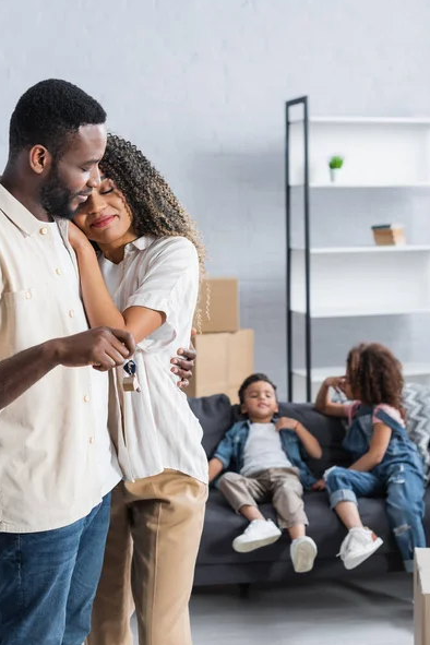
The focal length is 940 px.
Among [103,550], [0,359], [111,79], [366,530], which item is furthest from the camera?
[111,79]

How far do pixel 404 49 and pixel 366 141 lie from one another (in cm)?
68

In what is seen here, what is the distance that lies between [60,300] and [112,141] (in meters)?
0.48

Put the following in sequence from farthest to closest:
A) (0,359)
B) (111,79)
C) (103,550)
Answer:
(111,79)
(103,550)
(0,359)

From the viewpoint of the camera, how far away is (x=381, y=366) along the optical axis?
3604mm

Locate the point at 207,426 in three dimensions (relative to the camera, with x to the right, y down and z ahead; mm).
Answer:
(-27, 401, 3623)

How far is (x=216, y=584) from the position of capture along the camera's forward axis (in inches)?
127

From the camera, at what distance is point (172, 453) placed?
1836 millimetres

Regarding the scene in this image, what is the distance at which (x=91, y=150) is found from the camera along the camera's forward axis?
1.45m

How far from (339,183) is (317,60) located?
0.85 m

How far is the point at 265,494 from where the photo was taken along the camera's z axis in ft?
11.2

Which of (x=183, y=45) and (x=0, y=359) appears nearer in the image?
(x=0, y=359)

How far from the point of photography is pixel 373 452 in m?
3.45

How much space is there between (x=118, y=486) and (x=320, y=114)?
3907 millimetres

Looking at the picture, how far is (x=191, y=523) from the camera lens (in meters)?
1.86

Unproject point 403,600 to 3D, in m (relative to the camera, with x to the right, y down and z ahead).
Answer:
(0.67, 0.99, 3.34)

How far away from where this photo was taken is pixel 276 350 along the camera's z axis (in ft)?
17.6

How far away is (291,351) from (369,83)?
161 cm

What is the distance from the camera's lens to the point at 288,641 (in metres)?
3.01

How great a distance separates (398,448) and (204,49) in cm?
264

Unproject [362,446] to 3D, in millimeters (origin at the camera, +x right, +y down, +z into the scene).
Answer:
(562, 473, 3560)

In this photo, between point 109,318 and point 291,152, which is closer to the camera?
point 109,318

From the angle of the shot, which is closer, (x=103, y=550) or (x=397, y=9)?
(x=103, y=550)
